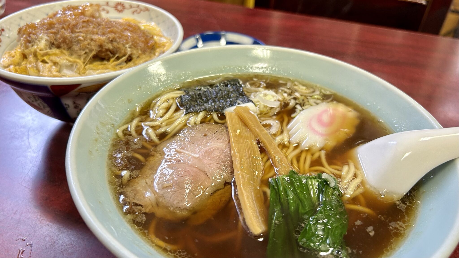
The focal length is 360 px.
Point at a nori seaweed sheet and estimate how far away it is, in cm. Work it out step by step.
Position in the image: (214, 96)
Edges: (180, 102), (243, 91)
Span in the image = √((243 − 180)² + (102 − 91)²) = 64 px
Actual span ≈ 5.4 cm
Distance from the camera = focal length × actual span ÷ span in the image = 360 × 5.4 ÷ 64 = 30.4 cm
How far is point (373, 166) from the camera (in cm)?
24.8
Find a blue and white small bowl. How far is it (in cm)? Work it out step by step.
Position in the image: (217, 40)
Edges: (182, 42), (264, 43)
Span in the image = √((264 − 182)² + (43 − 42)²) = 82 px
Actual span ≈ 9.6 cm
Distance from the camera = focal length × actual span ÷ span in the image = 360 × 9.6 ÷ 82 = 42.1 cm
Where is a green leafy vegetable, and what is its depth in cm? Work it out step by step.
Position in the image: (305, 217)
Edges: (290, 172), (319, 254)
Span in the image = √((319 − 290)² + (254 − 172)²) = 87 px
Actual span ≈ 5.3 cm
Distance from the camera = focal length × actual span ÷ span in the image = 360 × 5.3 ÷ 87 = 21.9 cm
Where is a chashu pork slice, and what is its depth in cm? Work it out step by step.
Position in the image: (183, 172)
Edges: (142, 206), (228, 135)
Span in the image = √((228 − 142)² + (206 − 135)²) = 112 px
Actual span ≈ 7.5 cm
Distance from the camera = focal length × actual span ÷ span in the image = 360 × 7.5 ÷ 112 = 24.1 cm
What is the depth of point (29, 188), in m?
0.25
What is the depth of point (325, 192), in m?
0.23
